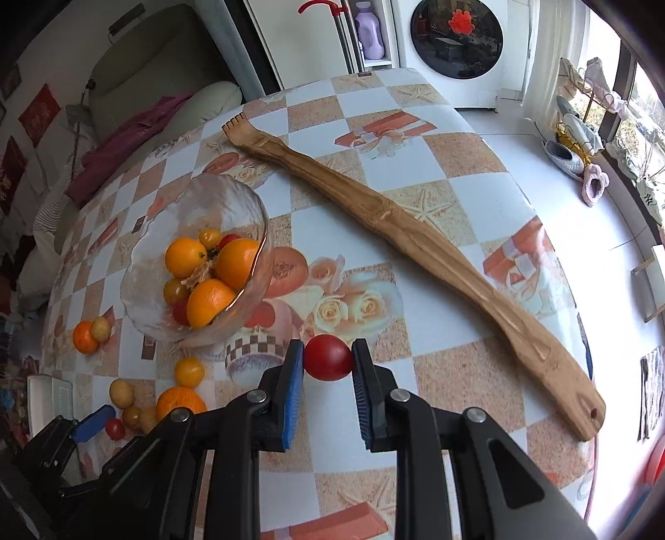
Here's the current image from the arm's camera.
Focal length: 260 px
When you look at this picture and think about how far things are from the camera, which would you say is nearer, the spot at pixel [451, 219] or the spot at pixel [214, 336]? spot at pixel [214, 336]
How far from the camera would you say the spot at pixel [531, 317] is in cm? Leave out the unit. 11.8
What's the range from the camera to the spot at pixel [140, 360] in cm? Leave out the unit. 18.0
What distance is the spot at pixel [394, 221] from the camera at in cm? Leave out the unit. 16.5
